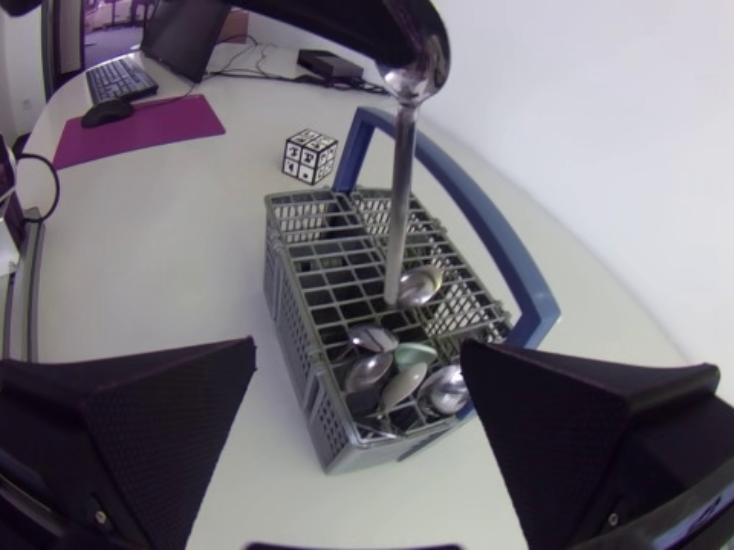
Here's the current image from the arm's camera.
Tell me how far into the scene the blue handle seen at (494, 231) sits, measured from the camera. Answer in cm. Approximately 16 centimeters
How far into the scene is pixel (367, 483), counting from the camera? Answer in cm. Approximately 25 centimeters
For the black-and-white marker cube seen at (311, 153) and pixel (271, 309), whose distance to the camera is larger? The black-and-white marker cube seen at (311, 153)
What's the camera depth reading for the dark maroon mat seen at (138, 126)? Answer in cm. Approximately 53 centimeters
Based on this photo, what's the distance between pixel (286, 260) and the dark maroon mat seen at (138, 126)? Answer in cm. Approximately 57 centimeters
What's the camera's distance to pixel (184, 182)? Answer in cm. Approximately 45 centimeters
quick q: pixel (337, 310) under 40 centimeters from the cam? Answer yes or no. Yes
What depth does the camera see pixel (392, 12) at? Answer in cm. Approximately 8 centimeters
